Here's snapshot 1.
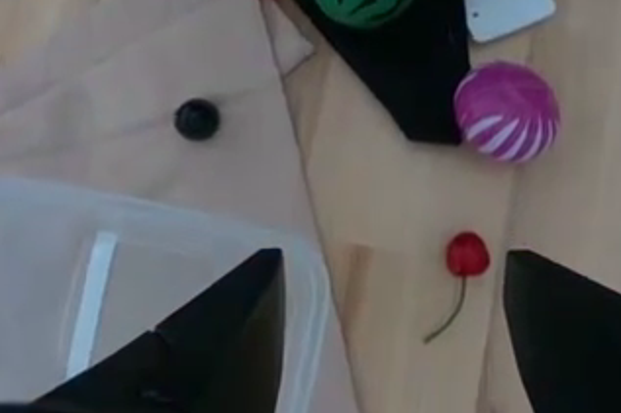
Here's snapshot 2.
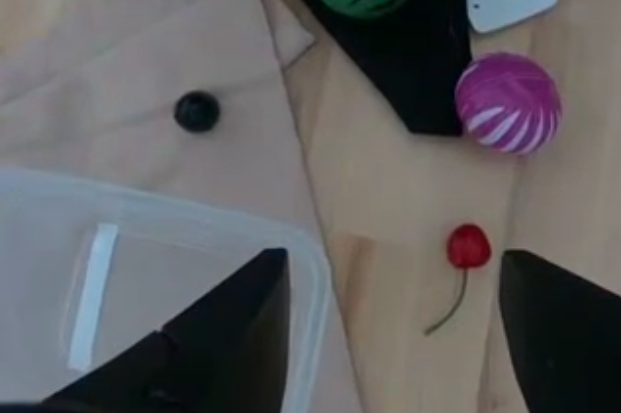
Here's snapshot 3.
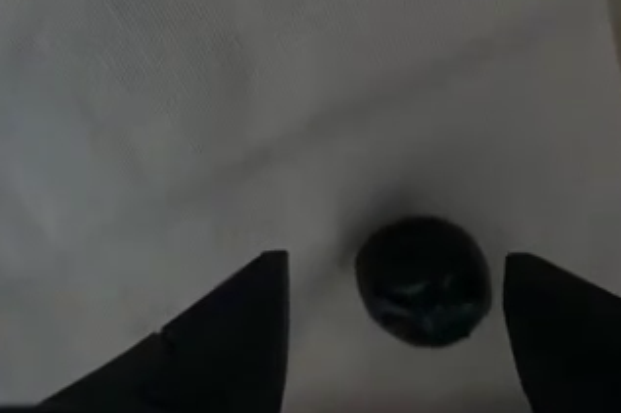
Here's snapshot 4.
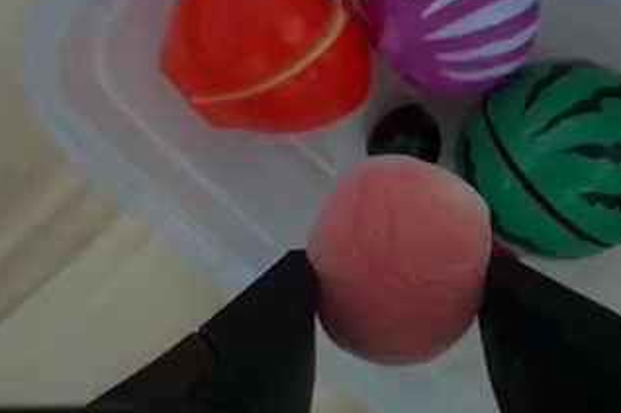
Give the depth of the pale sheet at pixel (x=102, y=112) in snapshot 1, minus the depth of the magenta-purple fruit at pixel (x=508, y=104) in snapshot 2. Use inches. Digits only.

2.3

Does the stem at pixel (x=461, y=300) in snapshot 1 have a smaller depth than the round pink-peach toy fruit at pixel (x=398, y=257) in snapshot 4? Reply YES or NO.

NO

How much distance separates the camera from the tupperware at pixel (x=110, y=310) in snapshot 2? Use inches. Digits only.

14.0

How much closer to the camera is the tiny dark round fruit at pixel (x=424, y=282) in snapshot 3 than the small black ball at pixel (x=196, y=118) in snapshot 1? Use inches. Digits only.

9.4

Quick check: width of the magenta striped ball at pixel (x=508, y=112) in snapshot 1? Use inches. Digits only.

2.0

